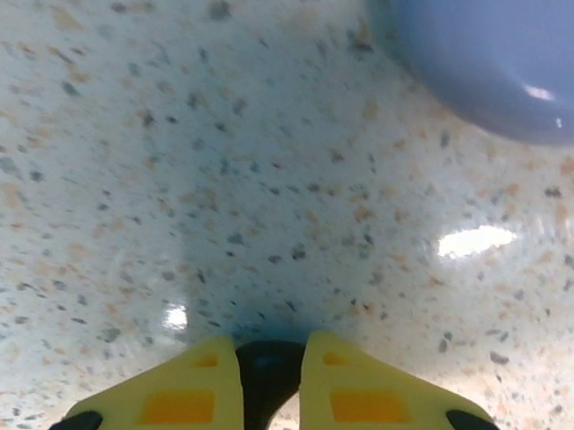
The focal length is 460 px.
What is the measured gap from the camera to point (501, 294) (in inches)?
3.57

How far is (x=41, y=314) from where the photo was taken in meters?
0.10

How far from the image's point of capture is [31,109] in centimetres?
8.1

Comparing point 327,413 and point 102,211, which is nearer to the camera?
point 327,413

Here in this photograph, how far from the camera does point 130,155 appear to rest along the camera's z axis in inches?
3.29

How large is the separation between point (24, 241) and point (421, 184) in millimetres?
80

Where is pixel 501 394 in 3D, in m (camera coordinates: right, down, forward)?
(0.045, 0.038, 0.099)

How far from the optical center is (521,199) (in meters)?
0.08

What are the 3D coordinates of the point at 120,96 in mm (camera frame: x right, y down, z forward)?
(-30, -21, 80)

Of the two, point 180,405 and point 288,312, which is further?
point 288,312

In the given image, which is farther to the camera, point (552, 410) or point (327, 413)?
point (552, 410)

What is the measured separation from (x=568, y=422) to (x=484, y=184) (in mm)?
58

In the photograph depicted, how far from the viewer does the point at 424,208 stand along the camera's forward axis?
85 mm

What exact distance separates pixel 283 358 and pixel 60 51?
0.234 ft

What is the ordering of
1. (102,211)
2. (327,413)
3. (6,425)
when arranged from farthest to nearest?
(6,425), (102,211), (327,413)

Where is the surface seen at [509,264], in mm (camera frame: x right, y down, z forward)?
(42, 9, 88)

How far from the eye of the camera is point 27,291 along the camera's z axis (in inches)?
3.75

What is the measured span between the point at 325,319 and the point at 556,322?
0.148 feet

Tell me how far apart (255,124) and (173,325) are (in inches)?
1.83

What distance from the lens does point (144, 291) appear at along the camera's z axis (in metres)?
0.09

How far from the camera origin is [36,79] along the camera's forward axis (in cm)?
7.9

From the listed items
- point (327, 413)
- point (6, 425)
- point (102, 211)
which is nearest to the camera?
point (327, 413)

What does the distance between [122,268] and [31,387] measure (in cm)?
4.1
